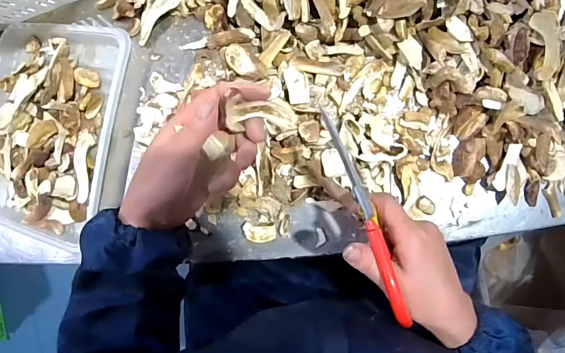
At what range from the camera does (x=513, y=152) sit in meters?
0.375

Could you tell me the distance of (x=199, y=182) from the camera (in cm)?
31.0

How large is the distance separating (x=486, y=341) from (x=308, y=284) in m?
0.209

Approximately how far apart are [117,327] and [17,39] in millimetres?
381

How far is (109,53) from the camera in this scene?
420mm

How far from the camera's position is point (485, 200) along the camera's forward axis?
397mm

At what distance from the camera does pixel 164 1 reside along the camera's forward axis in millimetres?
394

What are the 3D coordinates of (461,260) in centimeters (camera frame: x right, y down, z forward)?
(22.7, 10.3, 45.6)

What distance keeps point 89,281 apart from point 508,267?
1.094 metres

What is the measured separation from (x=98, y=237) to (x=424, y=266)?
0.842 ft

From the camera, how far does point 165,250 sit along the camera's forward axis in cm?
29.7

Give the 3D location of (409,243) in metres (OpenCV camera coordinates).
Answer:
(0.100, 0.052, 0.297)

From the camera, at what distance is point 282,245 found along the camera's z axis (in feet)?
1.371

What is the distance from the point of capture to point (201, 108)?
0.871 feet

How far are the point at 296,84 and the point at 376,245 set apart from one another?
0.587ft

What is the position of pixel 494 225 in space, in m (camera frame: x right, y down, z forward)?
(0.240, 0.053, 0.401)

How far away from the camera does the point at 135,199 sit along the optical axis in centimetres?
28.4

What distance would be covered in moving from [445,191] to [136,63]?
0.368 metres
